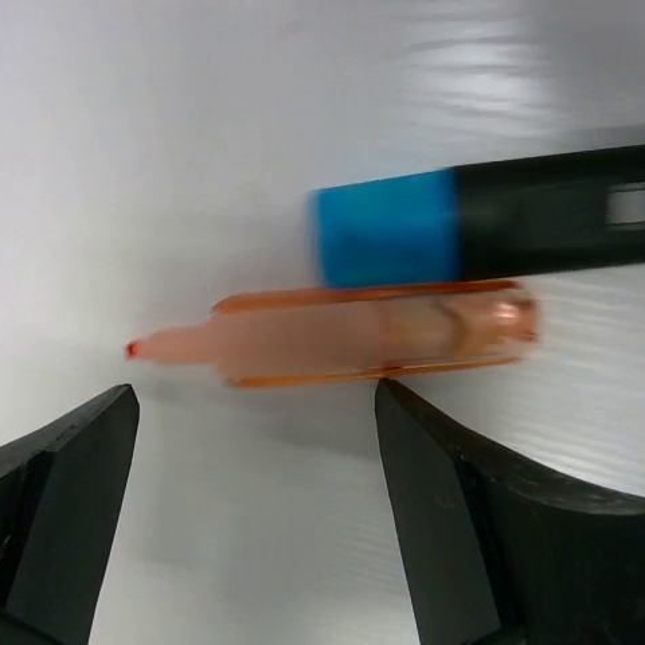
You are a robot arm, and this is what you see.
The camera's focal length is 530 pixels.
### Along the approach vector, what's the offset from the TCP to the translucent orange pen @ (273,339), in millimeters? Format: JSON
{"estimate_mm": 8}

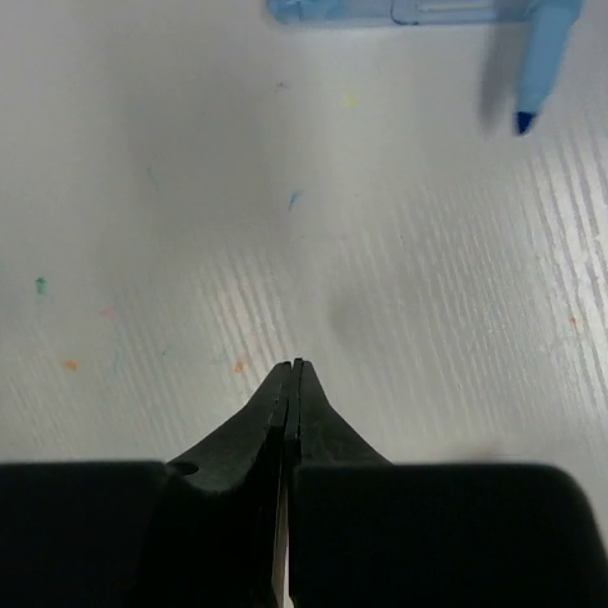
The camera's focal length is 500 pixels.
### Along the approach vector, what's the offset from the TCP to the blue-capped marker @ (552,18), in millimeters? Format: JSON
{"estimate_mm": 61}

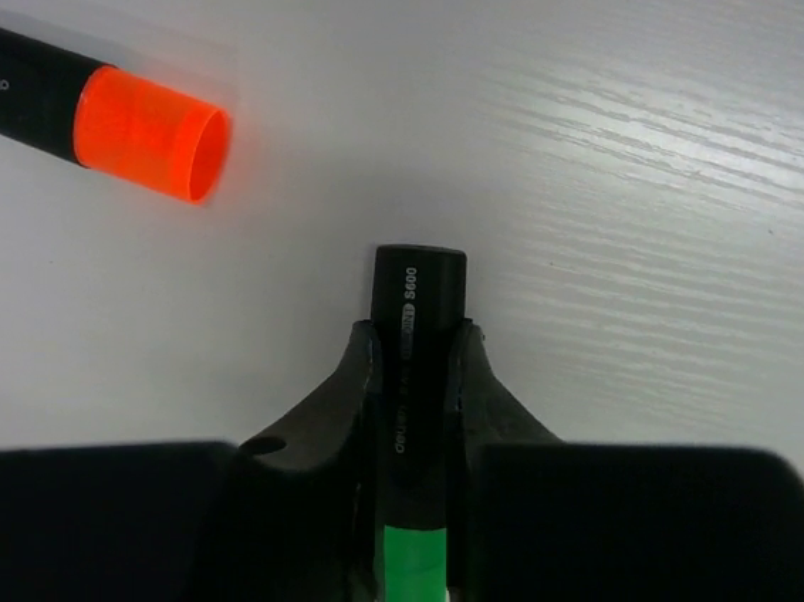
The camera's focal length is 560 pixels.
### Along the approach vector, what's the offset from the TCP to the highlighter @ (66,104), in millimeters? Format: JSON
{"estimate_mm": 43}

